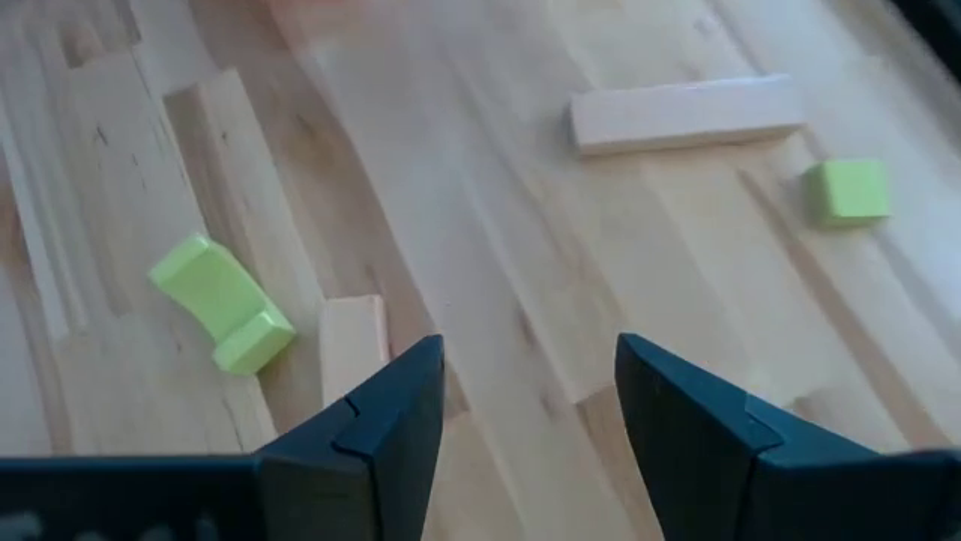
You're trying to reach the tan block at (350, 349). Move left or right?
left

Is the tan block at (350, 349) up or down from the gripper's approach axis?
down

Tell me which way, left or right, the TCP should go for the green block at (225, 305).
left

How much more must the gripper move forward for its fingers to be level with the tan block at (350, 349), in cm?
10.5

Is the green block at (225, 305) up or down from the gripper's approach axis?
down

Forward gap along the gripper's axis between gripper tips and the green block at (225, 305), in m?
0.113

